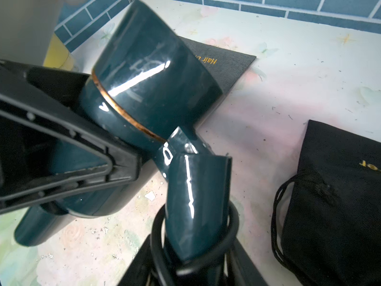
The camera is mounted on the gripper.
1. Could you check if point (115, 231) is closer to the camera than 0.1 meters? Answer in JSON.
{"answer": false}
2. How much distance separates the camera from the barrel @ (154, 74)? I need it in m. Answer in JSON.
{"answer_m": 0.072}
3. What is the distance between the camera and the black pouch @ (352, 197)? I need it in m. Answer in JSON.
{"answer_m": 0.153}
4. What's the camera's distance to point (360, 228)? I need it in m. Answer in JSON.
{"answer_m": 0.137}
